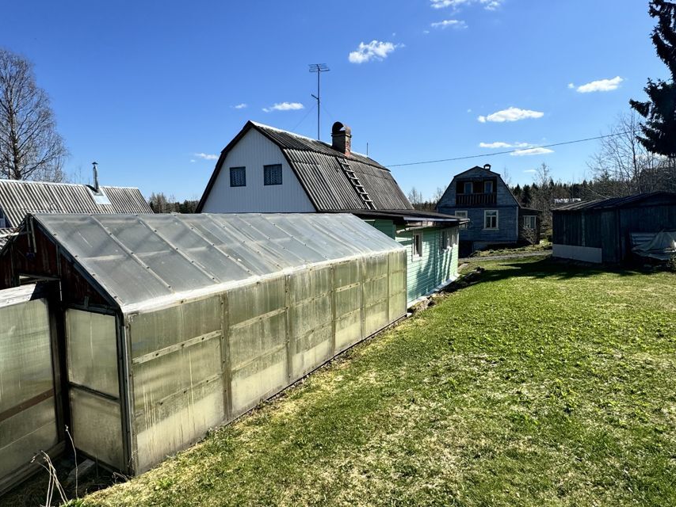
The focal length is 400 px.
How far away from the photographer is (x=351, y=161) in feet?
73.0

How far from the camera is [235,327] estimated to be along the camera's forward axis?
6204 millimetres

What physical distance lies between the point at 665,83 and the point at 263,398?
30271 millimetres

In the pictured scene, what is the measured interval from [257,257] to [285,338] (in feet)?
5.29

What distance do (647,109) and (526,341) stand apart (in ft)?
79.9

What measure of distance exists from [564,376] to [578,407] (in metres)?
1.28

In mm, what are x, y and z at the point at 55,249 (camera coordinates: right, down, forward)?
(-3825, -60, 5302)

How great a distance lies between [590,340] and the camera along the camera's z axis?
9363 millimetres

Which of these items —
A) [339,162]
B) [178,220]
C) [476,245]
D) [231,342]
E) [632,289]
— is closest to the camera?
[231,342]

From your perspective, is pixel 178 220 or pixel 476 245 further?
pixel 476 245

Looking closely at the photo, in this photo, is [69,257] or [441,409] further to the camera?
[441,409]

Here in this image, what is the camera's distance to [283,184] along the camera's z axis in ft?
58.1

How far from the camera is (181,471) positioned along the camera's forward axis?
4.94 m

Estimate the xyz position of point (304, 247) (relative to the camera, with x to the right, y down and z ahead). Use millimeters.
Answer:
(-760, -137, 9023)

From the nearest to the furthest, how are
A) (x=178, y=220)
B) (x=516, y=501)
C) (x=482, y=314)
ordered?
(x=516, y=501) → (x=178, y=220) → (x=482, y=314)

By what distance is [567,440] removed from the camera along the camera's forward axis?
539 centimetres

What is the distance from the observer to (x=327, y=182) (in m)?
18.5

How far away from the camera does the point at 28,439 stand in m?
4.99

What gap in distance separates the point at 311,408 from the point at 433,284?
12052 millimetres

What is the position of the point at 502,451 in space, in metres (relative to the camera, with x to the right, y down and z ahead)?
(2.12, 2.56, 5.21)

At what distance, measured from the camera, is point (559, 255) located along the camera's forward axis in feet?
81.2

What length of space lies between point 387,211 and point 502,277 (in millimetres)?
6137
